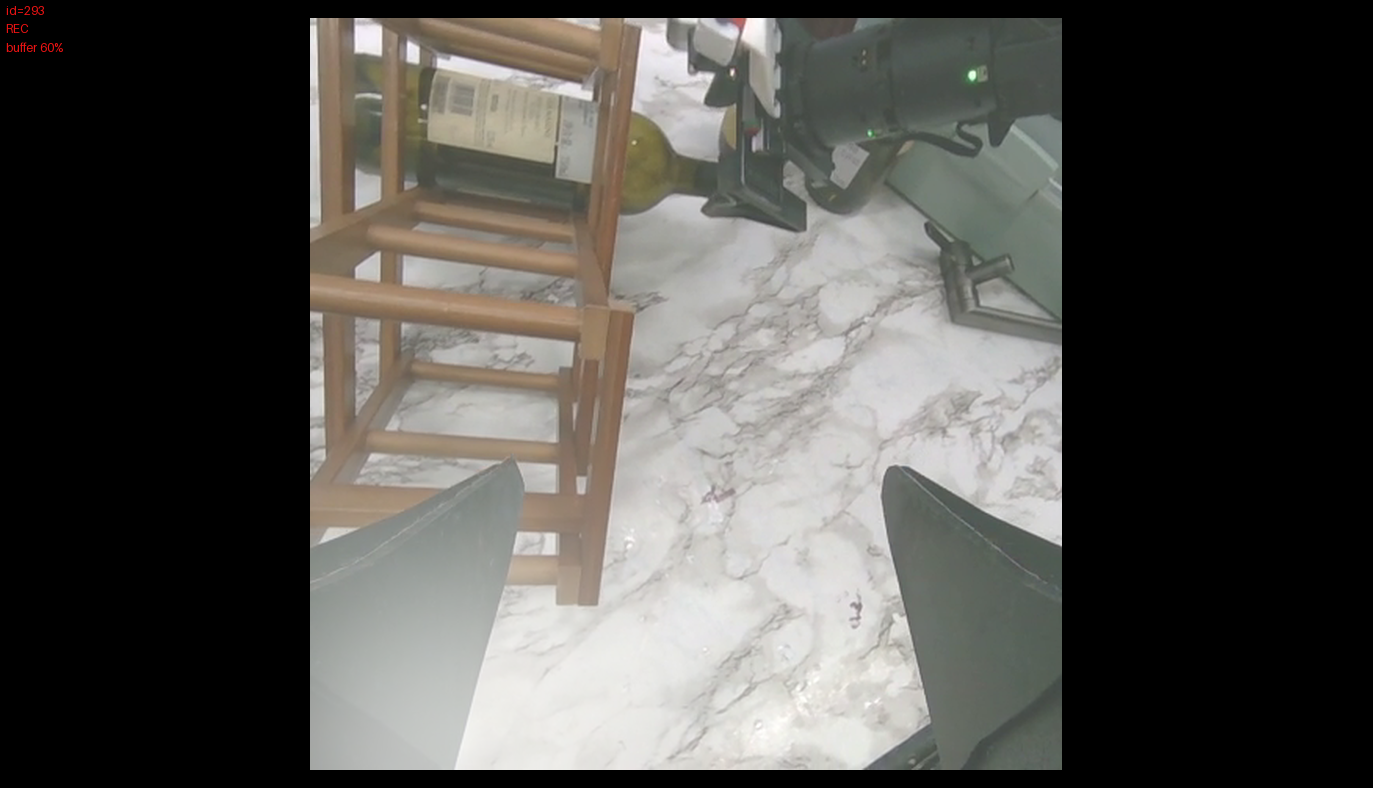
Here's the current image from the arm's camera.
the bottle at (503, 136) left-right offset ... 13.9 cm left
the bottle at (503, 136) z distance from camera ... 39.4 cm
